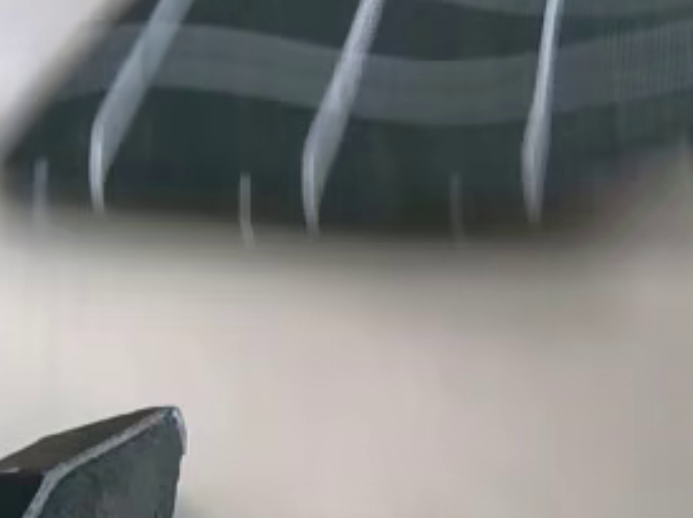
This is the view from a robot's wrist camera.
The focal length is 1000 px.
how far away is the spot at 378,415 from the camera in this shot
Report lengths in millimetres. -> Maybe 128 mm.
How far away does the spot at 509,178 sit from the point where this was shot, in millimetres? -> The depth is 164 mm.
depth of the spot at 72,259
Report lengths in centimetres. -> I'd say 15 cm.
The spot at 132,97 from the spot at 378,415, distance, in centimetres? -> About 8 cm, straight-line.
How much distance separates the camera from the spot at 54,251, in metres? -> It's about 0.15 m away.
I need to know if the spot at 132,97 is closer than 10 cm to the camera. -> No.
